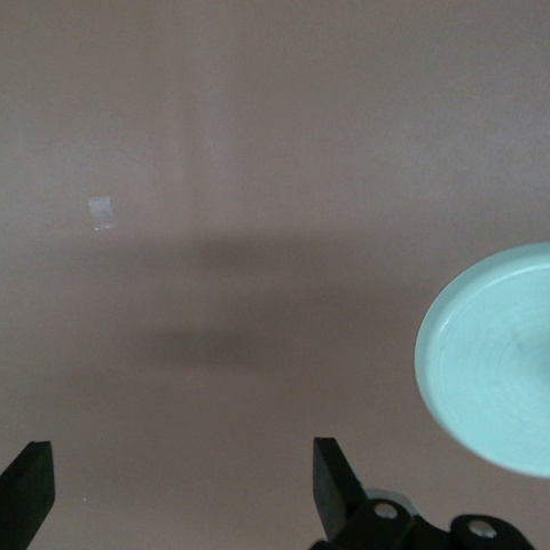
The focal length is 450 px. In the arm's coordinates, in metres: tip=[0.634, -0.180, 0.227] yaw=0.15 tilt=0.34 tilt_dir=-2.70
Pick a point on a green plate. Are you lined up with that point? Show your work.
Green plate: pixel (508, 356)
Spot straight below the gripper: (287, 304)
Offset right in the picture ~ 0.162 m
Offset up in the picture ~ -0.025 m
Picture right, in the arm's axes = (cos(yaw), sin(yaw)) = (cos(0.15), sin(0.15)) = (0.989, 0.149)
Picture up, in the arm's axes = (-sin(yaw), cos(yaw)) = (-0.149, 0.989)
Move = offset right * picture right + offset up * picture up = 0.162 * (0.989, 0.149) + (-0.025) * (-0.149, 0.989) = (0.164, -0.001) m
New position = tip + move = (0.634, -0.180) + (0.164, -0.001) = (0.798, -0.181) m
Length of the move = sqrt(0.164**2 + (-0.001)**2) = 0.164 m
Lined up (within 0.02 m)? 0.164 >= 0.02, so no
